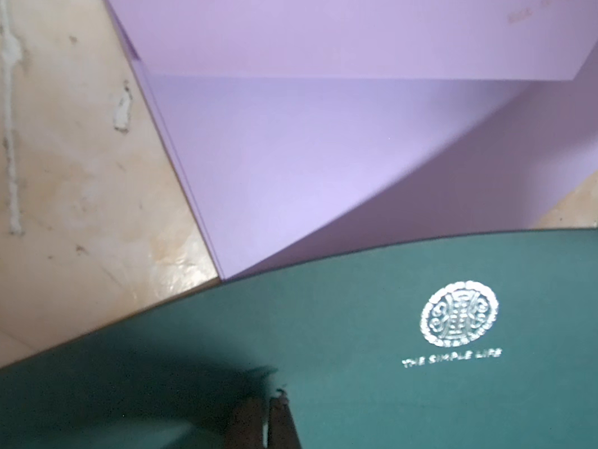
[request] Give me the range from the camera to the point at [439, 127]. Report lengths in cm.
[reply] 11.0 centimetres
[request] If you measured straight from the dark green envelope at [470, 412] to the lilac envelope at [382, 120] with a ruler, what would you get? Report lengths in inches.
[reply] 3.9 inches
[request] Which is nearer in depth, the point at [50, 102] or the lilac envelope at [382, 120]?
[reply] the point at [50, 102]
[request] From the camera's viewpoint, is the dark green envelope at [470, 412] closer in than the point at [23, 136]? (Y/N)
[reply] N
